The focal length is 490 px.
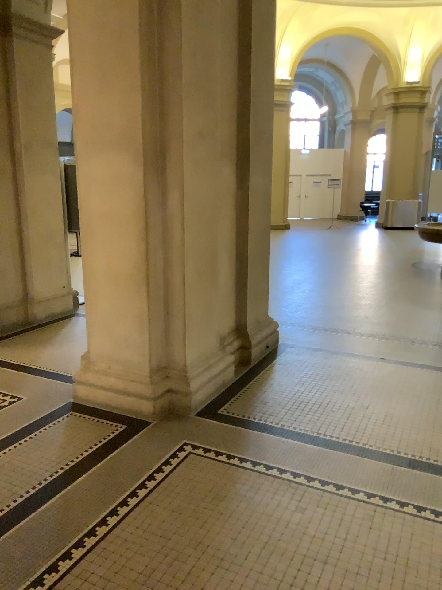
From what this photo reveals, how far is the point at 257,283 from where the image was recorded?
4551mm

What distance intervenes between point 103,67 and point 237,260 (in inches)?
75.5

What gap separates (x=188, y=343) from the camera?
348 cm

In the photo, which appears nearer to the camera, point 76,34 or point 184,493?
point 184,493

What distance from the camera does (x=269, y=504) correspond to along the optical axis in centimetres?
240

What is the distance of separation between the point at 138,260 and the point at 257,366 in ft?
5.19

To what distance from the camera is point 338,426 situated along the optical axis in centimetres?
317

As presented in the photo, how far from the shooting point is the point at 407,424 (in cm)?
319

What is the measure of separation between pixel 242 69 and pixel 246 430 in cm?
281

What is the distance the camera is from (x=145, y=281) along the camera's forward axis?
330 centimetres

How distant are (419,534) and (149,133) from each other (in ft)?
8.83

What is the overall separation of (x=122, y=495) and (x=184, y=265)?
1.54 meters

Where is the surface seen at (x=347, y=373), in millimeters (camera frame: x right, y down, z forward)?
(1062, 706, 4062)

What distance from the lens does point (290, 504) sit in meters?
2.40

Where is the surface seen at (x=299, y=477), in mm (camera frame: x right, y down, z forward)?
(426, 1013, 2623)

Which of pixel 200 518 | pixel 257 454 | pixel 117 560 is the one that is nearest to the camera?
pixel 117 560

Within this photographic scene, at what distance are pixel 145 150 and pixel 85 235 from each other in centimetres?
76

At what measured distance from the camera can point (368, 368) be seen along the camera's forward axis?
416 centimetres

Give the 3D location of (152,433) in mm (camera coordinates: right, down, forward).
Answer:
(-434, 920, 3104)

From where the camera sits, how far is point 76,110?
3.22 m

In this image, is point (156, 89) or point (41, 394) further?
point (41, 394)

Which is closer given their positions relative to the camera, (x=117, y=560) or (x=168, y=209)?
(x=117, y=560)

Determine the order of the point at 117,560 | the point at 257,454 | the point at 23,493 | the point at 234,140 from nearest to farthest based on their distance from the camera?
1. the point at 117,560
2. the point at 23,493
3. the point at 257,454
4. the point at 234,140
